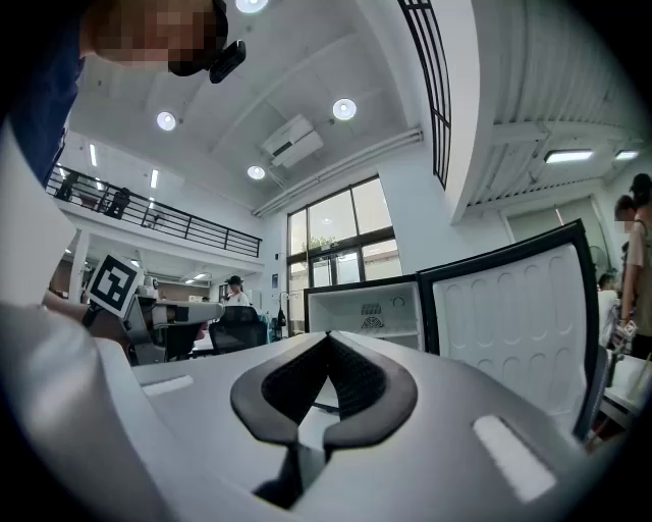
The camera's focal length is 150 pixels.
How far away does the fridge at (x=366, y=312) sit from the point where this was shot?
[A] 107 cm
[B] 38 cm
[C] 64 cm
C
Estimate the true distance between the fridge at (x=366, y=312) and the spot at (x=203, y=199).
[A] 816 cm
[B] 340 cm
[C] 527 cm
C
How much distance lies between the spot at (x=276, y=158) and the spot at (x=279, y=233), point to point?
[A] 131 cm
[B] 378 cm
[C] 641 cm
[D] 223 cm
D
I'd like to know the distance between the spot at (x=273, y=179) and the spot at (x=468, y=230).
[A] 813 cm
[B] 529 cm
[C] 344 cm
B
